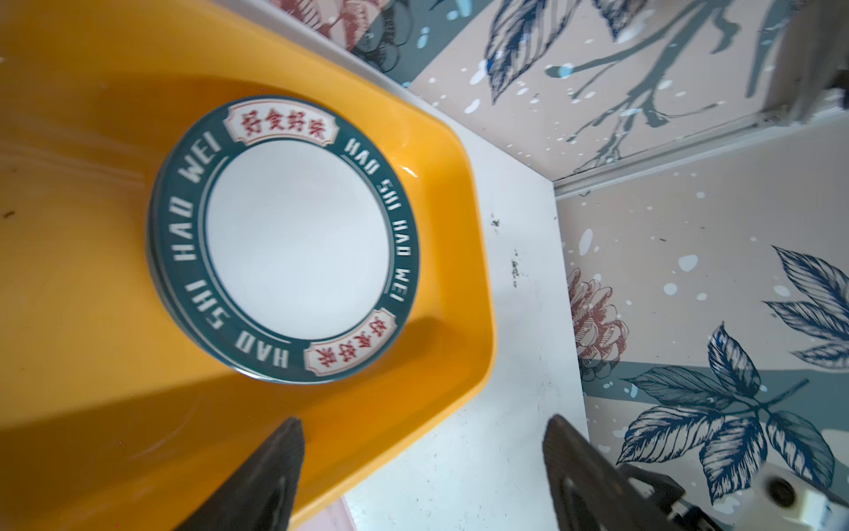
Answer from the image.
Q1. Relative to the top plate at column 284, row 238, is the camera's pointing error a leftward one?
A1. no

Q2. If arms enter from the left and right edges of the photo and the nearer arm always does the grasp, should the left arm take the top plate at column 284, row 238?
A2. yes

